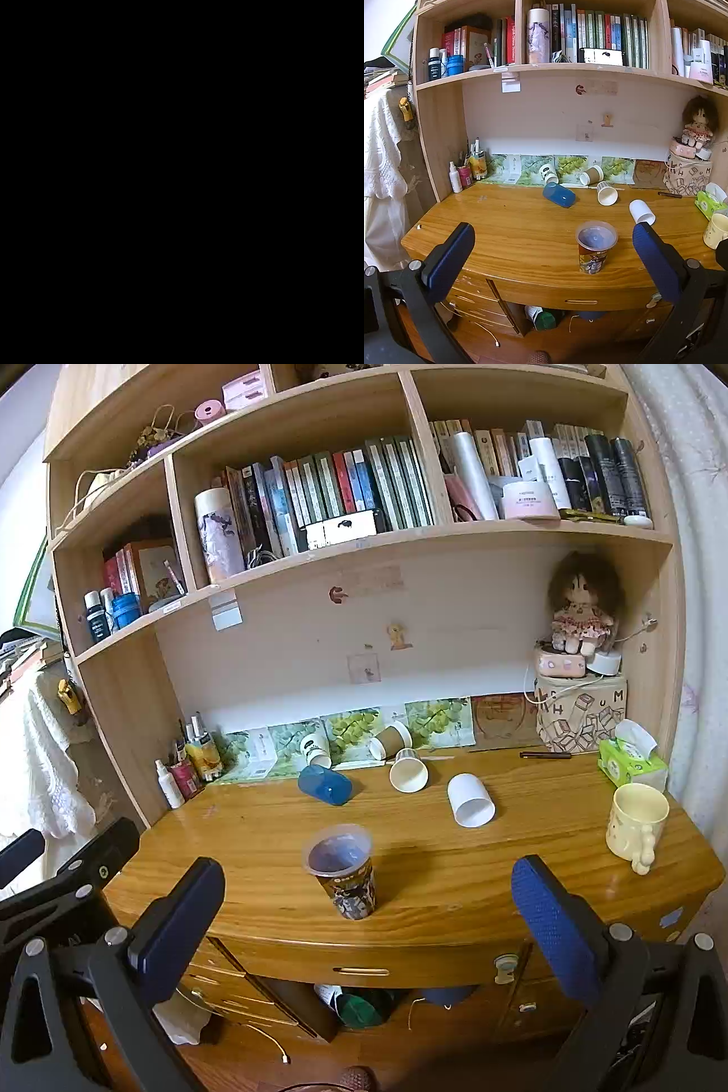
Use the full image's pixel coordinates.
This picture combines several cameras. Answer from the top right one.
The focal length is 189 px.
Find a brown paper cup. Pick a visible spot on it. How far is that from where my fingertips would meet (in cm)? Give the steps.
Where the fingertips would meet: at (551, 218), depth ~ 13.1 cm
Brown paper cup: at (591, 174), depth ~ 75.0 cm
Forward = object depth - fingertip depth = 75.0 - 13.1 = 61.9 cm
Right of the fingertips ~ 16.3 cm
Down from the fingertips ~ -1.4 cm
Straight-line distance = sqrt(forward**2 + right**2 + down**2) = sqrt(61.9**2 + 16.3**2 + (-1.4)**2) = 64.0 cm
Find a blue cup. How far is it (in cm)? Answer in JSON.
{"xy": [559, 195], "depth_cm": 62.9}
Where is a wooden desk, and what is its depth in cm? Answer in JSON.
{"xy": [520, 241], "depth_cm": 49.1}
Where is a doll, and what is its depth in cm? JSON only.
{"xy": [699, 124], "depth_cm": 57.1}
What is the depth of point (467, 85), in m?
0.732
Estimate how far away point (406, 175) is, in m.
0.536
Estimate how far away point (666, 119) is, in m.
0.675
